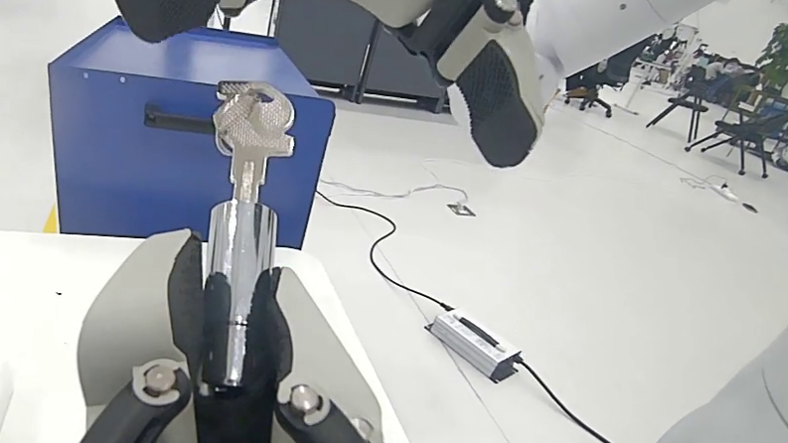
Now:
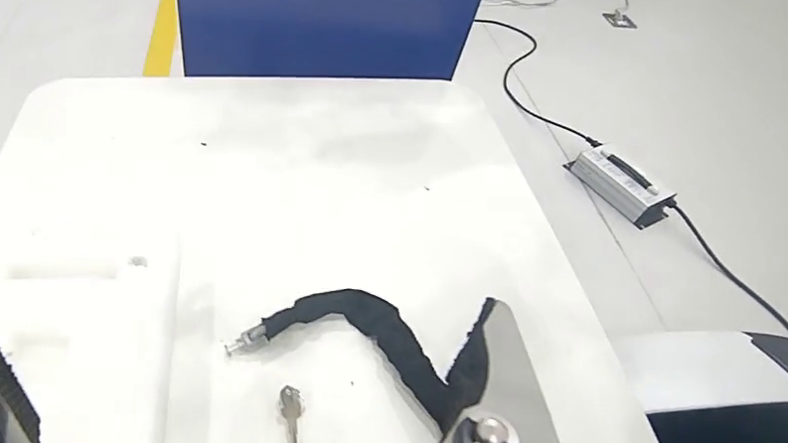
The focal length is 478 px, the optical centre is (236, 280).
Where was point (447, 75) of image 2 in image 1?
[296, 245]
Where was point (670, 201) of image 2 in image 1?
[517, 357]
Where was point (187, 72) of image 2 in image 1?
[62, 230]
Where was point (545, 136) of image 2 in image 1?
[407, 302]
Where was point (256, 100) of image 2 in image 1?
[118, 257]
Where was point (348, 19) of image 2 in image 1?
[207, 194]
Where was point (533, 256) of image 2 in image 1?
hidden
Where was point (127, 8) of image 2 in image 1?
[36, 175]
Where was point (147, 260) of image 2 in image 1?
out of view
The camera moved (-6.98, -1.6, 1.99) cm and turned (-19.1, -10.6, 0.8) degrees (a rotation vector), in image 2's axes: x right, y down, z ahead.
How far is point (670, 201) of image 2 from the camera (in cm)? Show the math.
Same point in image 1: (517, 357)
Lens distortion: too large to triangulate
Estimated depth ≈ 125.6 cm
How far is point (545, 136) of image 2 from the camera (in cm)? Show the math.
Same point in image 1: (407, 302)
Lens distortion: too large to triangulate
Estimated depth ≈ 151.7 cm
